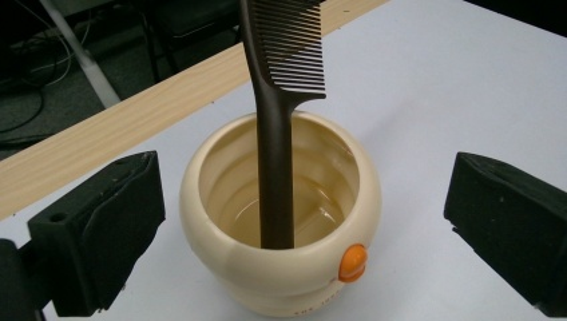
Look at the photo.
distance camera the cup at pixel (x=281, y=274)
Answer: In this image, the depth of the cup at pixel (x=281, y=274) is roughly 0.120 metres.
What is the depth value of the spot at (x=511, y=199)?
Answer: From the lens, the spot at (x=511, y=199) is about 0.069 metres away.
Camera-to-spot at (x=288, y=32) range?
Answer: From the viewpoint of this photo, the spot at (x=288, y=32) is 0.161 metres away.
